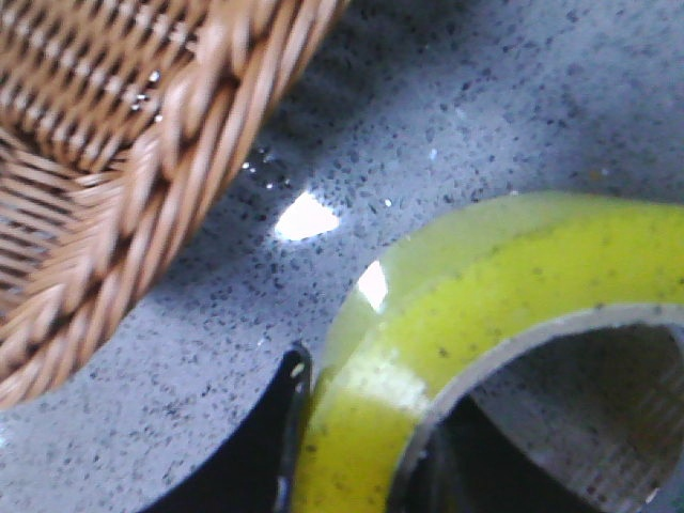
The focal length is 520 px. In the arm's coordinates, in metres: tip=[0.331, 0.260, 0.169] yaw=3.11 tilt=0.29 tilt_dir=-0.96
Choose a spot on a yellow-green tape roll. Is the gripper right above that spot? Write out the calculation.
Yellow-green tape roll: at (511, 273)
Going straight down, the gripper lands at: (349, 387)
Offset right in the image ~ 0.030 m
Offset up in the image ~ 0.033 m
Image right, in the arm's axes = (cos(yaw), sin(yaw)) = (cos(3.11), sin(3.11)) = (-1.000, 0.032)
Image up, in the arm's axes = (-sin(yaw), cos(yaw)) = (-0.032, -1.000)
Move = offset right * image right + offset up * image up = 0.030 * (-1.000, 0.032) + 0.033 * (-0.032, -1.000) = (-0.031, -0.032) m
Target = tip + move = (0.331, 0.260) + (-0.031, -0.032) = (0.300, 0.228) m
Length of the move = sqrt((-0.031)**2 + (-0.032)**2) = 0.045 m
Lined up (within 0.02 m)? 0.045 >= 0.02, so no
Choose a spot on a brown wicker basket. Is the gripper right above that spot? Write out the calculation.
Brown wicker basket: at (136, 102)
Going straight down, the gripper lands at: (349, 387)
Offset right in the image ~ -0.063 m
Offset up in the image ~ 0.070 m
Image right, in the arm's axes = (cos(yaw), sin(yaw)) = (cos(3.11), sin(3.11)) = (-1.000, 0.032)
Image up, in the arm's axes = (-sin(yaw), cos(yaw)) = (-0.032, -1.000)
Move = offset right * image right + offset up * image up = -0.063 * (-1.000, 0.032) + 0.070 * (-0.032, -1.000) = (0.061, -0.072) m
Target = tip + move = (0.331, 0.260) + (0.061, -0.072) = (0.392, 0.188) m
Length of the move = sqrt(0.061**2 + (-0.072)**2) = 0.094 m
Lined up (within 0.02 m)? 0.094 >= 0.02, so no
